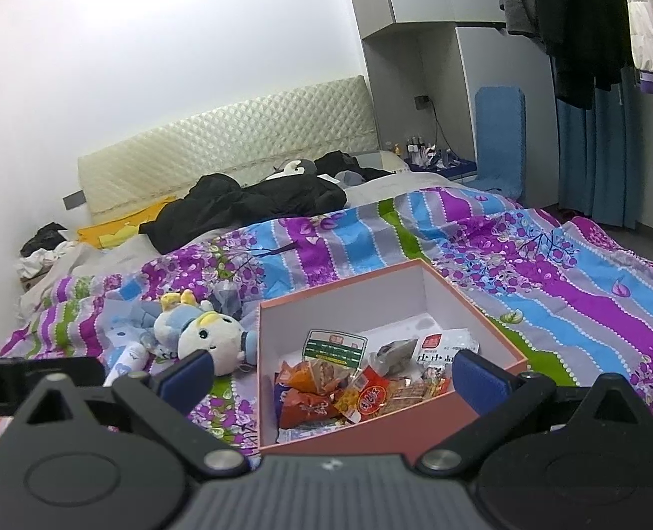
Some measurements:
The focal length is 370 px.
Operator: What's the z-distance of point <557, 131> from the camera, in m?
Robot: approximately 1.995 meters
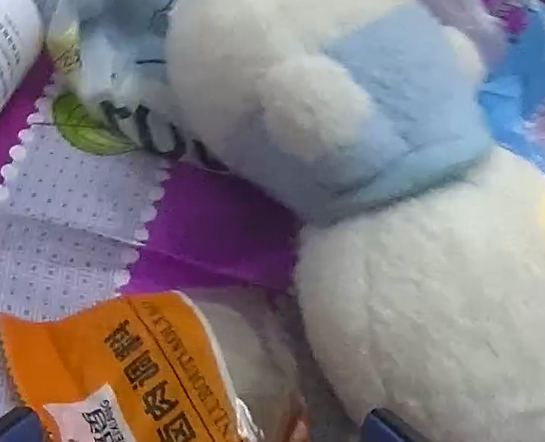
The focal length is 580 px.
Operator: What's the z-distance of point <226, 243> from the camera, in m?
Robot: approximately 0.234 meters
